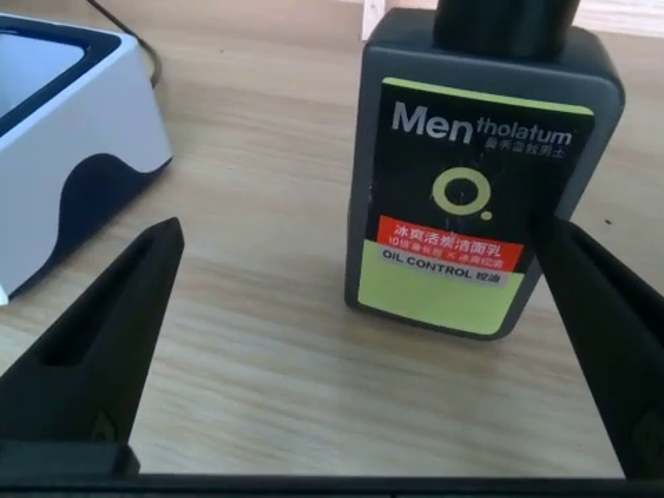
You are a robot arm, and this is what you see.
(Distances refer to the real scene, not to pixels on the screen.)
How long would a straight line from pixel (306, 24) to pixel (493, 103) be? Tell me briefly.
Somewhere around 32.6 cm.
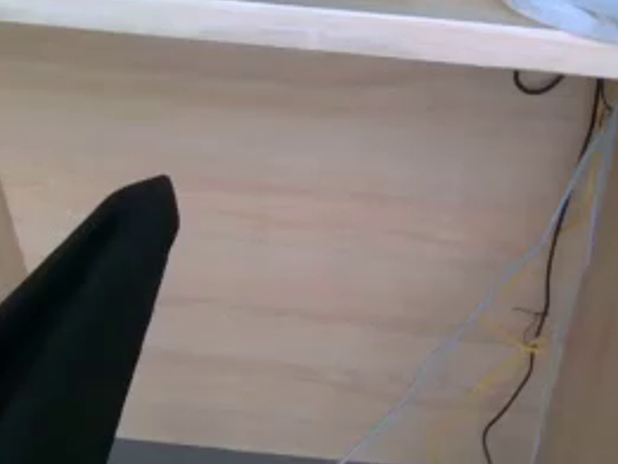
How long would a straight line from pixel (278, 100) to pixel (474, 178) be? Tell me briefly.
Somewhere around 25.4 cm.
